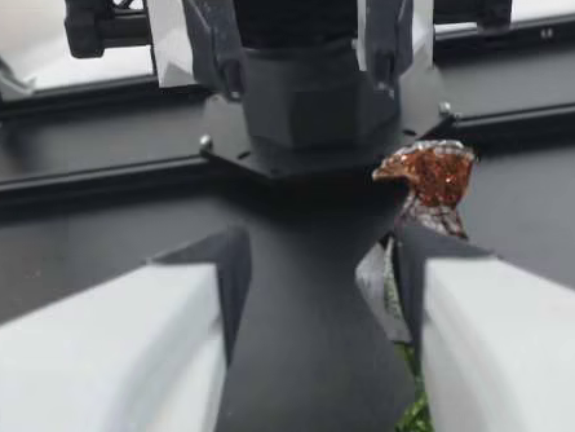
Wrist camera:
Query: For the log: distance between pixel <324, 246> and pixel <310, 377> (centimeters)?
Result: My estimate is 13.0 cm.
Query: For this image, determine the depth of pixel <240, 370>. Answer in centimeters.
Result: Depth: 48.1 cm.
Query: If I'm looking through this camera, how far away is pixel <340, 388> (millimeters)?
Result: Maybe 456 mm.
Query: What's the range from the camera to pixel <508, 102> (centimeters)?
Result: Somewhere near 72.0 cm.
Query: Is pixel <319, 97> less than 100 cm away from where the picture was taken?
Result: Yes.
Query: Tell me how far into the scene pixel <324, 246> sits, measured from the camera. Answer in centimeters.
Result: Estimated at 57.6 cm.
